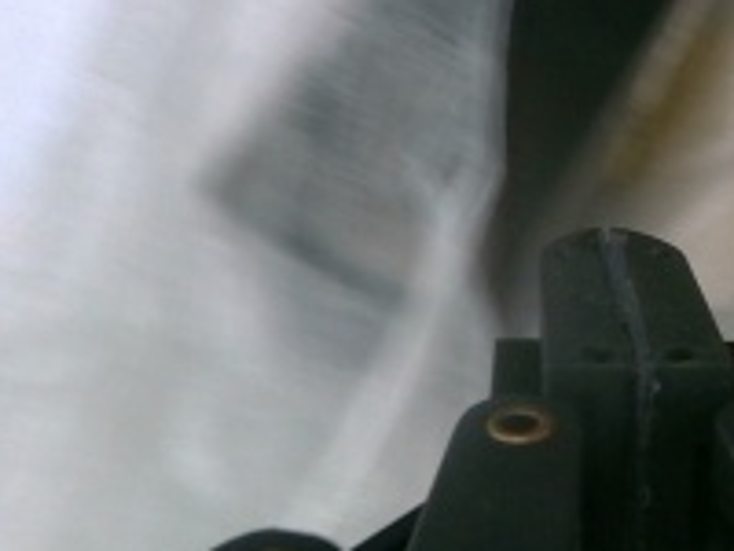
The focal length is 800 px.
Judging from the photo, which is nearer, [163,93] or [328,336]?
[328,336]

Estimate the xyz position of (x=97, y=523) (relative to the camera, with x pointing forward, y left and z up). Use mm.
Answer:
(164, 49, -46)

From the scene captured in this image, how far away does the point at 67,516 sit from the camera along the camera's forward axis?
165 mm

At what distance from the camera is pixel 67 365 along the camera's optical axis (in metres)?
0.178

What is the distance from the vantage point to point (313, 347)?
176 millimetres

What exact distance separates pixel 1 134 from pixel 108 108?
0.078 feet

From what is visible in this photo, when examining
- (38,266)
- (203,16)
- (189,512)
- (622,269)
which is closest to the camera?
(622,269)

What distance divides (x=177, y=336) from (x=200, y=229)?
0.082 feet

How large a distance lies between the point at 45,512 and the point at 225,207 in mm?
71

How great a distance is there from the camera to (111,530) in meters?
0.163

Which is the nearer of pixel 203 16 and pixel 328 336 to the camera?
pixel 328 336

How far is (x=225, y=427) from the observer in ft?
0.559

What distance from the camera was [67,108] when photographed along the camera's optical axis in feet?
0.670

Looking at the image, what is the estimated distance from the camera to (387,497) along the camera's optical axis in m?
0.160

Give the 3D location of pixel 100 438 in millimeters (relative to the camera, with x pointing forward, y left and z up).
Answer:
(171, 51, -32)

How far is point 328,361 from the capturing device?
0.174 m

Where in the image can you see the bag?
(357, 174)

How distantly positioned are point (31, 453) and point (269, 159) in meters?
0.078
